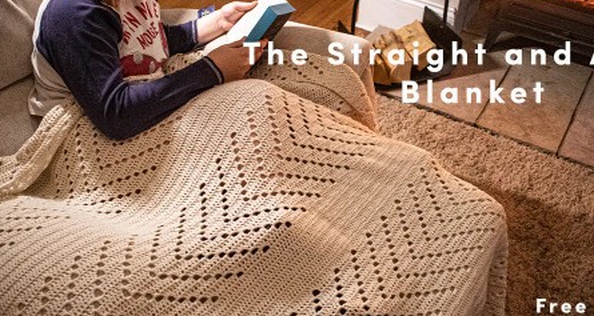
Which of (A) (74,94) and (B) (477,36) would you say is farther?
(B) (477,36)

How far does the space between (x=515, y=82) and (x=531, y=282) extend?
99 cm

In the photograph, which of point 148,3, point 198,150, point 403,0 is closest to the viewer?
point 198,150

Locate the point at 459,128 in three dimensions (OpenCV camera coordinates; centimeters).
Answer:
(58, -11, 219)

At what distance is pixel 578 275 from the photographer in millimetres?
1696

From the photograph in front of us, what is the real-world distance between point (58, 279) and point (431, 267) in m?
0.64

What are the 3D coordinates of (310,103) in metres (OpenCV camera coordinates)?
(0.03, -0.12, 1.32)

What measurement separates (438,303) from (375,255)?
13 cm

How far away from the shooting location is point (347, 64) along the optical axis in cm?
153

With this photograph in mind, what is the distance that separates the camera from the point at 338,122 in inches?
52.3

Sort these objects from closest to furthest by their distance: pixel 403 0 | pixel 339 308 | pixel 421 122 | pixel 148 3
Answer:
pixel 339 308, pixel 148 3, pixel 421 122, pixel 403 0

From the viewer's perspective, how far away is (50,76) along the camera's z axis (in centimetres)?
134

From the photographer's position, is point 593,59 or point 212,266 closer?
point 212,266

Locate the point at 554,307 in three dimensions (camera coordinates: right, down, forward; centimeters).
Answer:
(68, 39, 162)

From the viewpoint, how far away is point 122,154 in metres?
1.24

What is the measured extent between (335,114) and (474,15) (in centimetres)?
164

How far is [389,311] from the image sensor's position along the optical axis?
105 cm

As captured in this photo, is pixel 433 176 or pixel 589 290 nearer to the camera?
pixel 433 176

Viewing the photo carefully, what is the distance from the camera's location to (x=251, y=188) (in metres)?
1.12

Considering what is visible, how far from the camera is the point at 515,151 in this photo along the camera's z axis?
2088 mm

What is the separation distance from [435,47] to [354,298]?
156 cm

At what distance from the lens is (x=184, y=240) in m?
1.08

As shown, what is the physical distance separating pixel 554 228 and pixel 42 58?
1466 millimetres
